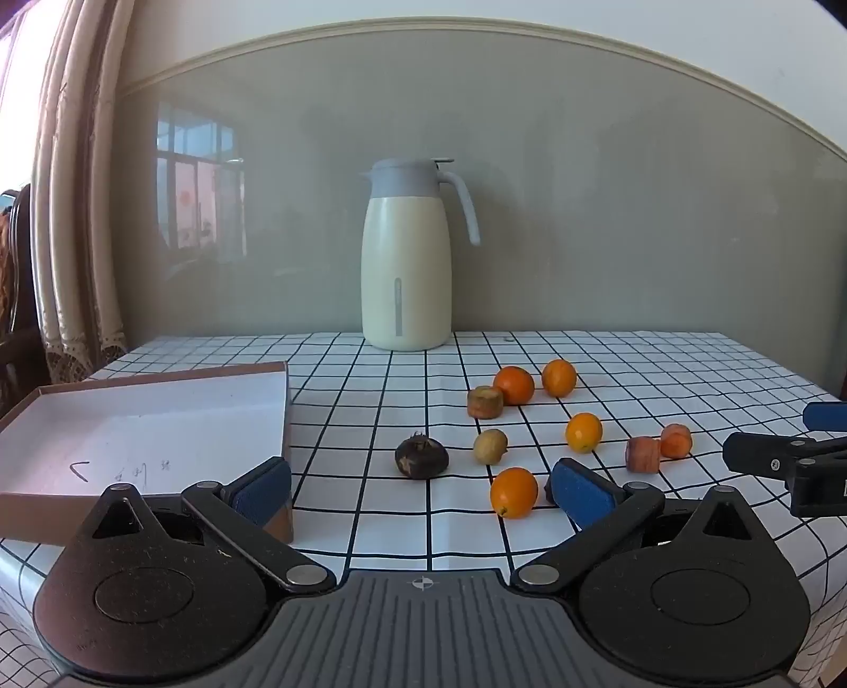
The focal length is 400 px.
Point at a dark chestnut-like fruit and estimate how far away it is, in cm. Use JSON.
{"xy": [422, 457], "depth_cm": 28.3}
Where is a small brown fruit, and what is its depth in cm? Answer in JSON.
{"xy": [492, 443], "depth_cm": 29.4}
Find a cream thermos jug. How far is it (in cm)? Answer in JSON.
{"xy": [407, 268], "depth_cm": 51.9}
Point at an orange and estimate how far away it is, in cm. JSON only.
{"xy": [513, 488], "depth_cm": 23.6}
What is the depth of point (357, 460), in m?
0.311
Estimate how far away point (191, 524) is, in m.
0.077
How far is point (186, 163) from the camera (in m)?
0.572
